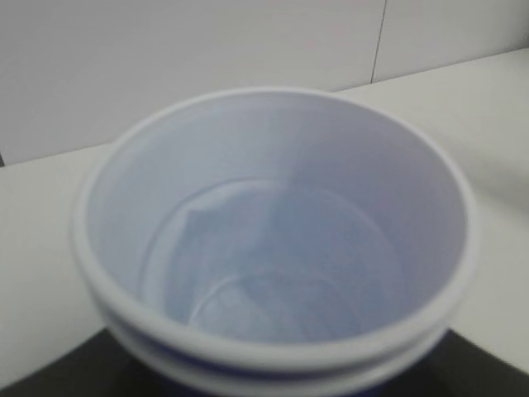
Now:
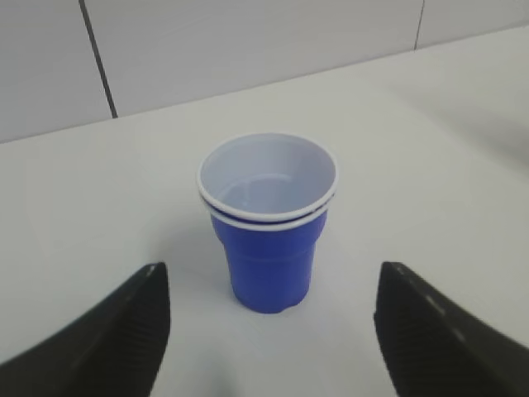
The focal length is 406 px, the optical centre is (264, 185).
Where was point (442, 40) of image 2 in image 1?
[398, 72]
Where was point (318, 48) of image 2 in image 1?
[267, 78]
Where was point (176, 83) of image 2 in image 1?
[87, 120]
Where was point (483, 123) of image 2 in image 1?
[465, 170]
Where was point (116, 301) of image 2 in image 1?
on the gripper
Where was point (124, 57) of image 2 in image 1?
[9, 87]
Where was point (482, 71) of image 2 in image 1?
[447, 106]
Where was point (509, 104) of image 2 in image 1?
[487, 146]
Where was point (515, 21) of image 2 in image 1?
[467, 52]
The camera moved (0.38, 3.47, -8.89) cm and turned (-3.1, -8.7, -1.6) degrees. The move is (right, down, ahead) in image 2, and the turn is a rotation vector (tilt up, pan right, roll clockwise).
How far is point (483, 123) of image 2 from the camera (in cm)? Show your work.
In image 1: (465, 170)
Lens distortion: small
With the camera's turn undone = (465, 170) rotated by (3.1, 8.7, 1.6) degrees = (550, 153)
Parallax in x = 550 - 483 = 67 px
Pixels from centre = 550 - 264 = 286 px
Depth = (focal length * move right - pixels from centre * move ahead) / parallax = (406 * 0.38 - 286 * (-8.89)) / 67 = (154.28 - (-2542.54)) / 67 = 2696.82 / 67 = 40.3 cm
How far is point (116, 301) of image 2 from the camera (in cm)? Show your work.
In image 1: it moves with the camera, so can't triangulate
Depth by eye: about 9.3 cm
